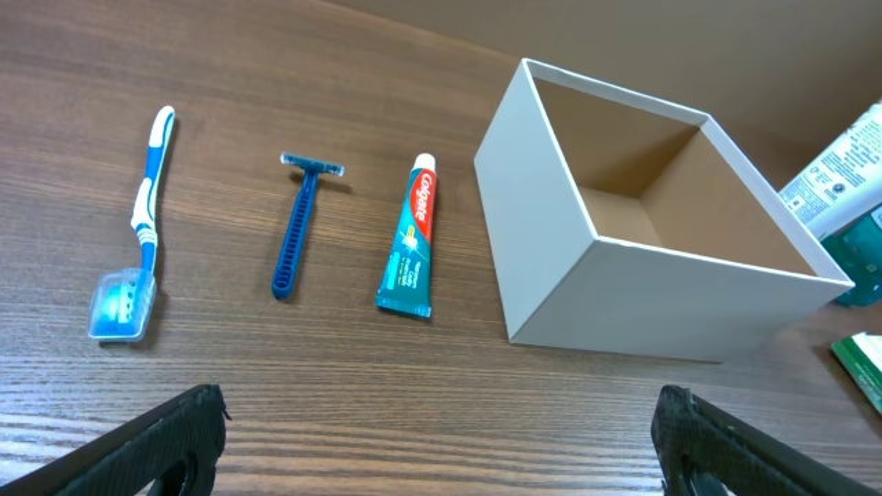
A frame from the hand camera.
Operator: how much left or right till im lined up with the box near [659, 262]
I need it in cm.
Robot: right: 11.3 cm
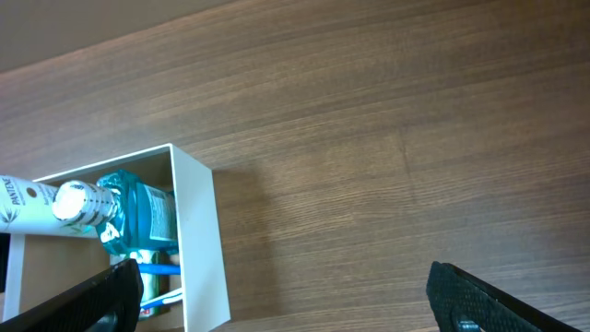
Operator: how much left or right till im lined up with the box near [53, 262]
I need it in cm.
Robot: left: 27.6 cm
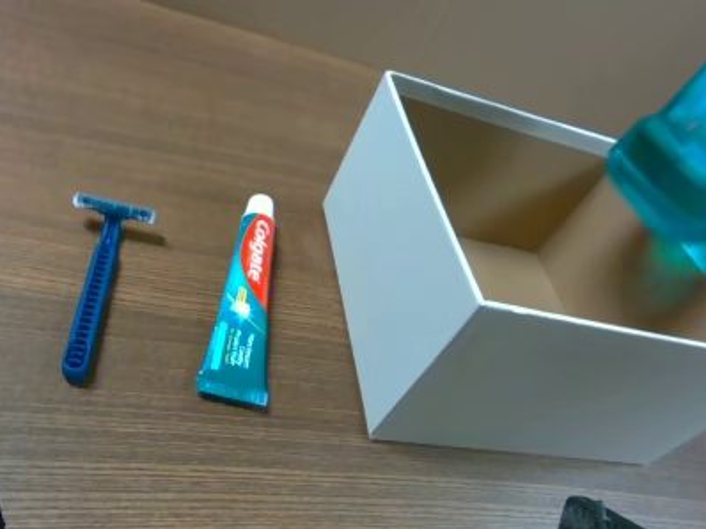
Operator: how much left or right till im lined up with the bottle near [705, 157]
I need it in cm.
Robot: right: 20.8 cm
